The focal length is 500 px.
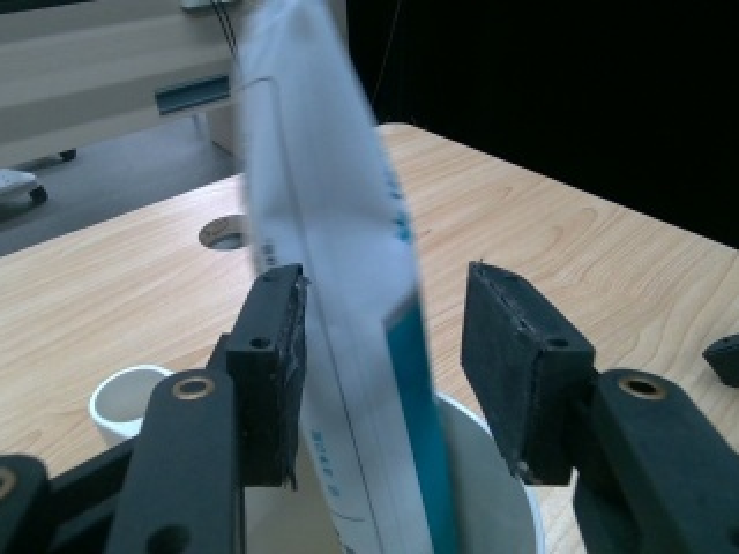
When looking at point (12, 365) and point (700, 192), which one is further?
point (700, 192)

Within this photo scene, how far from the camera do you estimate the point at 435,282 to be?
12.78 inches

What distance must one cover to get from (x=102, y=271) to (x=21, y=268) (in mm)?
62

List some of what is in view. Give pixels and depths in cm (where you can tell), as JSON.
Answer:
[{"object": "packet", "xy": [329, 231]}, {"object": "cup", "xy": [497, 485], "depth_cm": 10.1}]

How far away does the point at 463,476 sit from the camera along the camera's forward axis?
12.7 cm

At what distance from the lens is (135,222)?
0.39 metres

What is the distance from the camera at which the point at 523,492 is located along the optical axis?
9.6 cm

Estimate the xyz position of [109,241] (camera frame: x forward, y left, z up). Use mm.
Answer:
(368, 198, 27)

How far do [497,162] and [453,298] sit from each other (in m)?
0.20

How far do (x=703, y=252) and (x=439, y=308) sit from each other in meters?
0.19

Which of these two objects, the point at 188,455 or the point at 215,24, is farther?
the point at 215,24

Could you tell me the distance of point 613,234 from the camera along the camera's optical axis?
1.206ft

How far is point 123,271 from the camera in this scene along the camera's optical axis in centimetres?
33.8

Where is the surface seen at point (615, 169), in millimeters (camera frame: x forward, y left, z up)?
(962, -454, 200)

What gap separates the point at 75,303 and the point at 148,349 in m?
0.07

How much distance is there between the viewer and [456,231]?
1.220 ft

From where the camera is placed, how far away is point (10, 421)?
238 millimetres

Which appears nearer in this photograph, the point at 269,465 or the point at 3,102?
the point at 269,465
